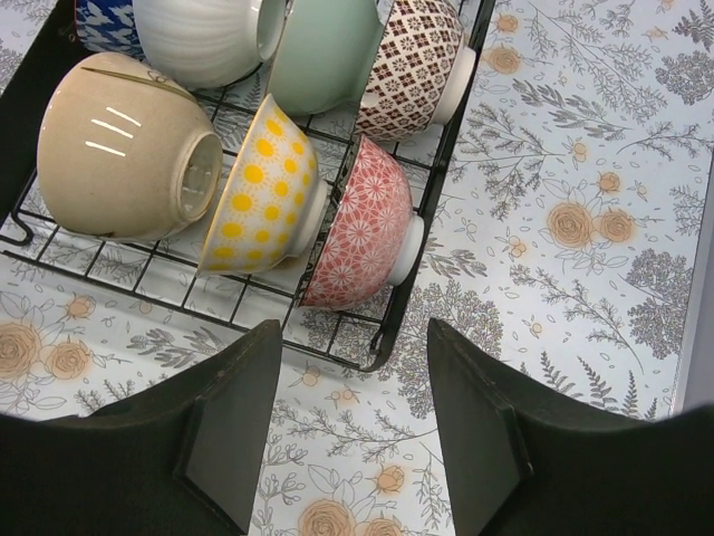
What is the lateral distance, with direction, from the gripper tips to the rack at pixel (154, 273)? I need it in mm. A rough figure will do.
153 millimetres to the left
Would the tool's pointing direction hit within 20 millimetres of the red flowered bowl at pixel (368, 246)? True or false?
False
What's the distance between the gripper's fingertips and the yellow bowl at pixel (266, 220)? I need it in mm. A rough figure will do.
Roughly 111 millimetres
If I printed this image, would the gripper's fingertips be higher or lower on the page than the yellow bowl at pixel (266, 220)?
Lower
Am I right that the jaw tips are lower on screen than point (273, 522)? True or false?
False
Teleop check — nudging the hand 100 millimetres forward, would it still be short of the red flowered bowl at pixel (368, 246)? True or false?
False
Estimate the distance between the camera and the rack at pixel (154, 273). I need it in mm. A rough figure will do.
Roughly 331 millimetres
